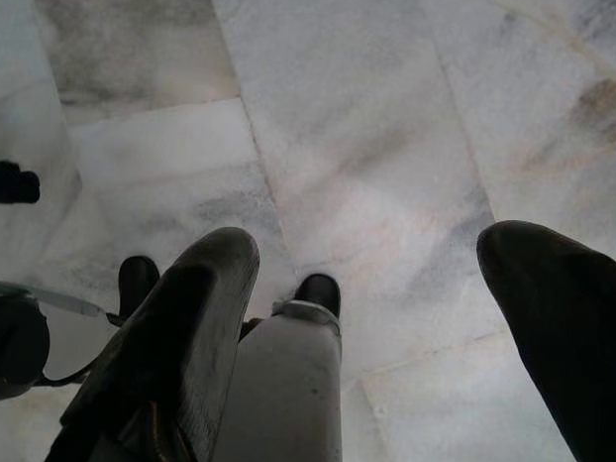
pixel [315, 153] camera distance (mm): 637
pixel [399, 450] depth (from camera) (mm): 623
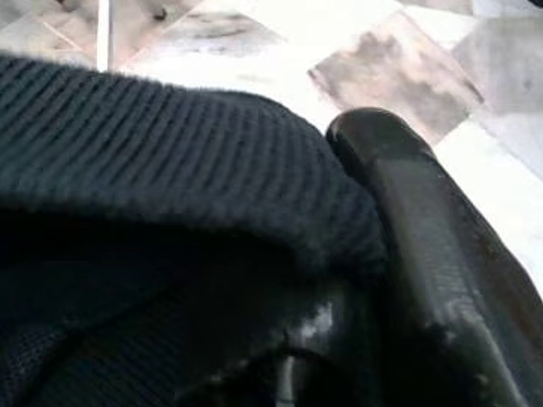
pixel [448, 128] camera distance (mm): 1150
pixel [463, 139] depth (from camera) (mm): 1135
